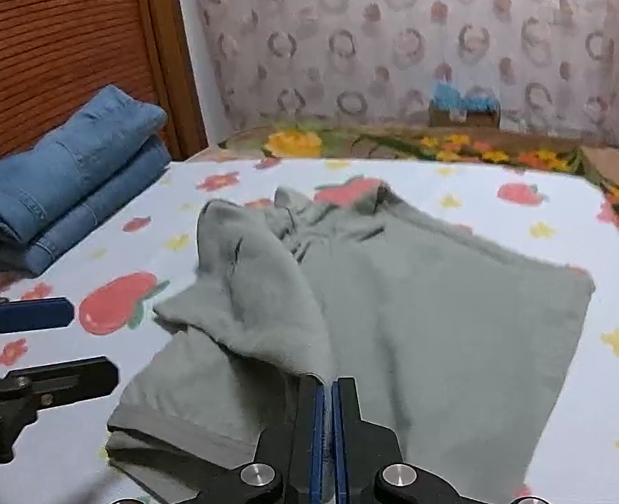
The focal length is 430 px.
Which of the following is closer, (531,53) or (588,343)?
(588,343)

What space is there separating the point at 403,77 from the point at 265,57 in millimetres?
732

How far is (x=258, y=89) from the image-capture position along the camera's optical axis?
7.685 feet

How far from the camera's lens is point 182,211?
1.586 feet

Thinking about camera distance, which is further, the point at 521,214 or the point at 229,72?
the point at 229,72

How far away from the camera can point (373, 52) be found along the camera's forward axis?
202.3 centimetres

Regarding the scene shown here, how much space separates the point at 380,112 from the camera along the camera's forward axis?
2.168m

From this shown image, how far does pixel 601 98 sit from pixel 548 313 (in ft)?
6.654

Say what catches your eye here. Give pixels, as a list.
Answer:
- pants [259,294]

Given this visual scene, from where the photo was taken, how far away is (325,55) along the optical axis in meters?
2.112

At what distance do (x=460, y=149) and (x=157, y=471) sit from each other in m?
1.316

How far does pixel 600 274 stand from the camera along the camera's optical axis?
0.273m

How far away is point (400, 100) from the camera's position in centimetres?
210.1

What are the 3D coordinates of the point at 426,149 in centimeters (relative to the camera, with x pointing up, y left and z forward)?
(32.0, -36.0, 133.5)

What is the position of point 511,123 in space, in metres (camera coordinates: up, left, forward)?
(0.623, -0.941, 1.906)

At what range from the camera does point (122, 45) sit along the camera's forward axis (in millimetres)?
1166

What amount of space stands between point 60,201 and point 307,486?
48.2cm

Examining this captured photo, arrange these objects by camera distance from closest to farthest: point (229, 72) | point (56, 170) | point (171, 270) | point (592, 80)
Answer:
point (171, 270) < point (56, 170) < point (592, 80) < point (229, 72)
